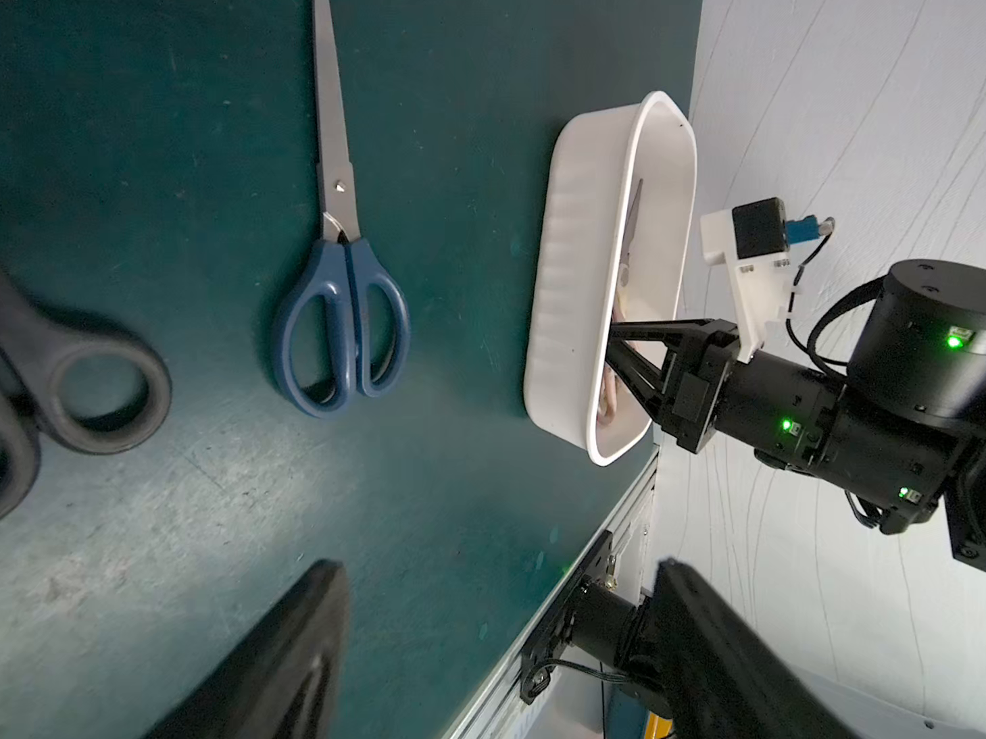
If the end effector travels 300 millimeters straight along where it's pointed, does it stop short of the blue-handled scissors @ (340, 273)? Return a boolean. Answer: false
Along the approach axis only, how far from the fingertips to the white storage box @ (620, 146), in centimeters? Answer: 24.1 centimeters
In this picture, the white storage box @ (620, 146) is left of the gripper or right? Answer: right
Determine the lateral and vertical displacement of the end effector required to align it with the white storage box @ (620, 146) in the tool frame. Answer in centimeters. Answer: right by 7.4 centimeters, up by 5.6 centimeters
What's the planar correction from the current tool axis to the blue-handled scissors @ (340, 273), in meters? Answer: left by 0.066 meters, up by 0.024 meters
